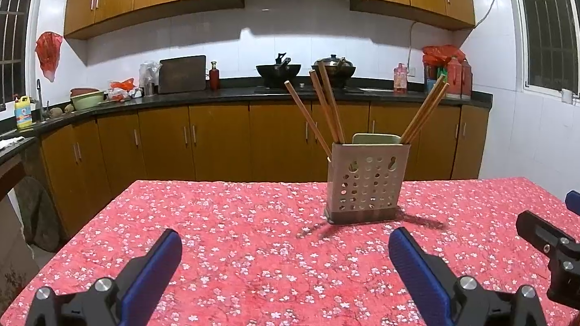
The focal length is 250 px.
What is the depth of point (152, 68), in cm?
178.7
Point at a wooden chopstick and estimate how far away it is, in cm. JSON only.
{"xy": [313, 75], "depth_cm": 31.8}
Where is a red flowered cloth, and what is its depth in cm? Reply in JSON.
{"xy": [286, 318], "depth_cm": 23.7}
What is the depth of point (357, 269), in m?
0.31
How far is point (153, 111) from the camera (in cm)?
143.9
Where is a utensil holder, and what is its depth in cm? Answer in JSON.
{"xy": [367, 169], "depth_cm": 39.0}
